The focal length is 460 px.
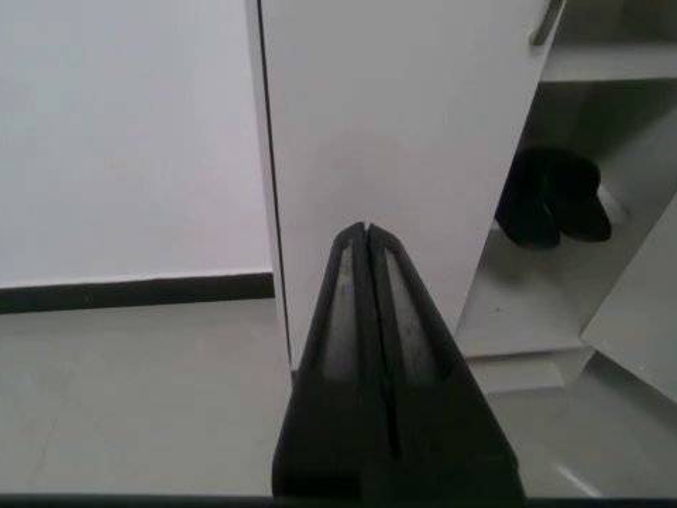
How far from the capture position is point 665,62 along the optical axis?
44.9 centimetres

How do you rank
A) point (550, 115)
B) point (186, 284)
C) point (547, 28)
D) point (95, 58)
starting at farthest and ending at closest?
point (186, 284) > point (550, 115) > point (95, 58) > point (547, 28)

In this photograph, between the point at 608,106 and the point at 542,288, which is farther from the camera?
the point at 542,288

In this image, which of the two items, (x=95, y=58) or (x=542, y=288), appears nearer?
(x=95, y=58)

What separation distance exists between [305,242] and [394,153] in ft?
0.40

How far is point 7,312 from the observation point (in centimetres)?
80.2

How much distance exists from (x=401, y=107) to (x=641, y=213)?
36.8cm

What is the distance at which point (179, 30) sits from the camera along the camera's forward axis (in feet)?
1.75

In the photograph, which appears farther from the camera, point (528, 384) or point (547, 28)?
point (528, 384)

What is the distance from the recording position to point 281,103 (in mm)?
346

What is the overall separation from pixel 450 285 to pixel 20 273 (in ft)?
2.29

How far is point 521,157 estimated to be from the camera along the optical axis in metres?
0.64

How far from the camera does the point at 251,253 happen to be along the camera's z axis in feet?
2.58

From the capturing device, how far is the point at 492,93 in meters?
0.37

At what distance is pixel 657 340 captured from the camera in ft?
1.89

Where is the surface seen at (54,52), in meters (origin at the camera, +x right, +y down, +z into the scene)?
(-0.335, -0.237, 0.535)

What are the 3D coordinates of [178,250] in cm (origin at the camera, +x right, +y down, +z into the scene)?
(-26.8, -0.6, 76.5)

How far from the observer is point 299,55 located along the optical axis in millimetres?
324

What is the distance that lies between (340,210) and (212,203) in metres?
0.34

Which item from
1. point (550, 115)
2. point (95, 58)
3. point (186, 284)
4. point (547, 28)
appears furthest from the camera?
point (186, 284)

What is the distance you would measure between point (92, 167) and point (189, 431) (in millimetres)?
408

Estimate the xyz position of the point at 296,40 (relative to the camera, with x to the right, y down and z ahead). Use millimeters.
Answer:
(-29, -146, 316)

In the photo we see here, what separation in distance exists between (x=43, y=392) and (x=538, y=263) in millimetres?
827
